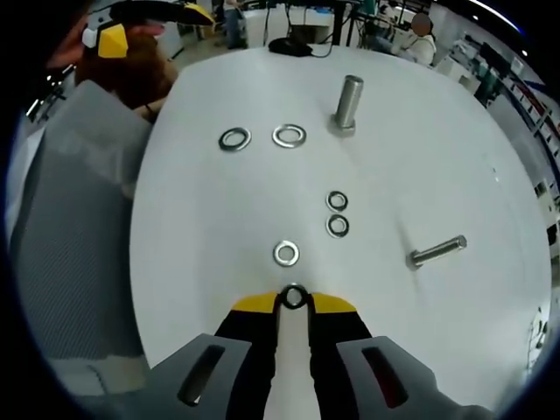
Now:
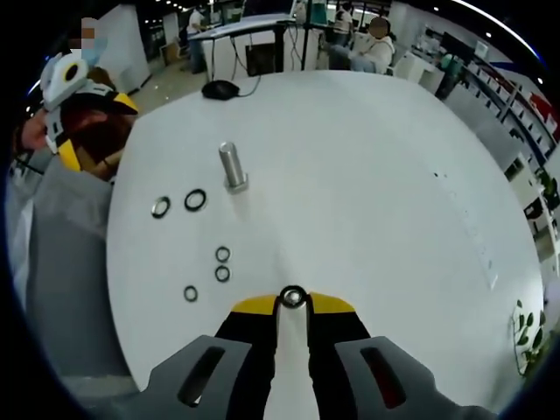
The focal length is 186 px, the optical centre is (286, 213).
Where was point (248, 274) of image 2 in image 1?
[367, 228]
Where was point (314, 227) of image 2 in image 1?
[423, 188]
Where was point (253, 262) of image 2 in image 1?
[372, 213]
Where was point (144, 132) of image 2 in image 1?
[199, 75]
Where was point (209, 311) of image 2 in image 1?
[313, 277]
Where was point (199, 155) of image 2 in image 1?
[282, 95]
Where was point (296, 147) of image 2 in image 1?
[388, 110]
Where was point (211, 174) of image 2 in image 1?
[303, 114]
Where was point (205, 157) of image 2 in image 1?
[291, 97]
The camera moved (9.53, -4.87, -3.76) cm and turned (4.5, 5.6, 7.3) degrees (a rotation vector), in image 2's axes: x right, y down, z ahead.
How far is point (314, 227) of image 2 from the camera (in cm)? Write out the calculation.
Same point in image 1: (423, 188)
Lens distortion: too large to triangulate
Depth ≈ 21.4 cm
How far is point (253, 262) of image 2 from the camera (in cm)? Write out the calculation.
Same point in image 1: (372, 213)
Lens distortion: too large to triangulate
Depth ≈ 19.3 cm
